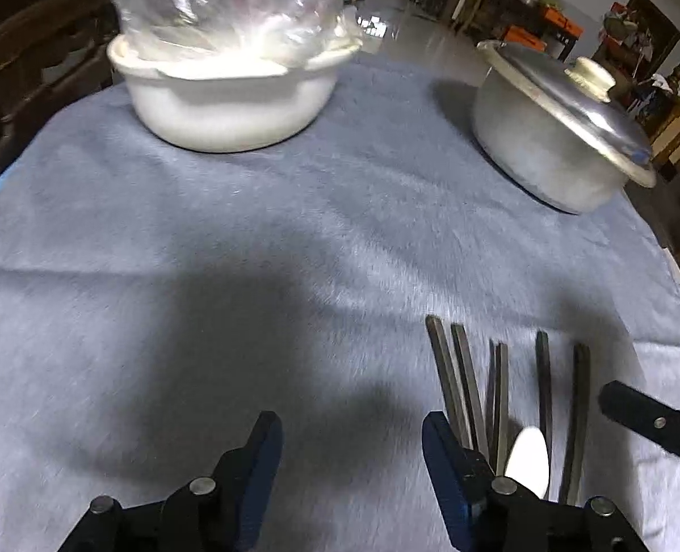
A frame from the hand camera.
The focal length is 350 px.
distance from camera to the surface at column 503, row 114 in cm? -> 27.6 cm
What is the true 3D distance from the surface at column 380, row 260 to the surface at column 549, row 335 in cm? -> 13.5 cm
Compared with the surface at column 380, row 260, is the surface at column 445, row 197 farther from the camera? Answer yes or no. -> Yes
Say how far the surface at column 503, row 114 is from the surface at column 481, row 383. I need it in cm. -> 24.5 cm
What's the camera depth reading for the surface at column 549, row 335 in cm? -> 21.8 cm
